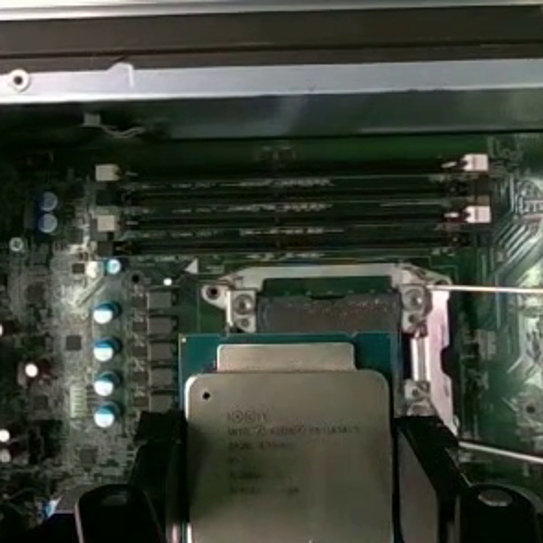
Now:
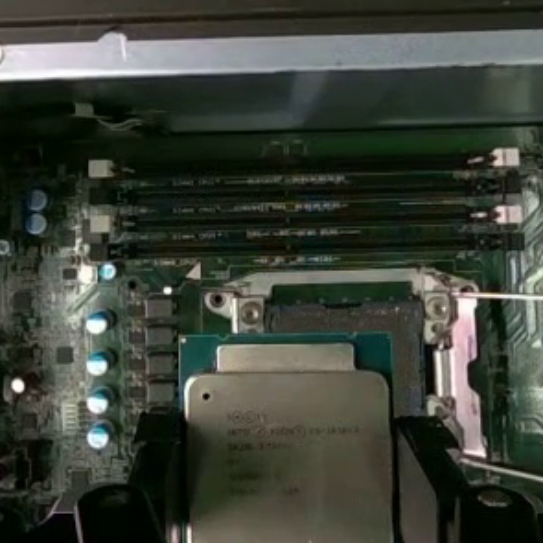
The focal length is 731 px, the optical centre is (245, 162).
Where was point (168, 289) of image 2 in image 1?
[168, 281]
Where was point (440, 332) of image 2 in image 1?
[416, 321]
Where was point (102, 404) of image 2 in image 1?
[107, 386]
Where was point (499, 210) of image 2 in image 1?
[470, 211]
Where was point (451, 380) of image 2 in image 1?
[426, 365]
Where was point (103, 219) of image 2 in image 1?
[109, 219]
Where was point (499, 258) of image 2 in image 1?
[470, 254]
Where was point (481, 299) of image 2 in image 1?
[453, 291]
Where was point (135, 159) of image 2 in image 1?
[137, 163]
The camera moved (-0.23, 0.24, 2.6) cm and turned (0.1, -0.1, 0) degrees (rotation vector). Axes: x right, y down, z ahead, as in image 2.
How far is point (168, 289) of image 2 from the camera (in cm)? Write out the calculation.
Same point in image 1: (168, 281)
Lens distortion: small
With the camera's turn undone = (168, 281) rotated by (-0.1, 0.1, 0) degrees = (169, 282)
Disparity in y = 282 - 289 = -7 px, too small to triangulate
Depth by eye ~ 27.6 cm
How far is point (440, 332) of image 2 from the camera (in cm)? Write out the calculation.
Same point in image 1: (416, 321)
Lens distortion: small
With the camera's turn undone = (416, 321) rotated by (-0.1, 0.1, 0) degrees = (417, 322)
Disparity in x = 417 - 440 = -23 px
Pixels from centre = 417 - 245 = 172 px
Depth = (focal length * move right - pixels from centre * move ahead) / disparity = (731 * (-0.23) - 172 * 2.6) / (-23) = (-168.13 - 447.2) / (-23) = -615.33 / (-23) = 26.8 cm
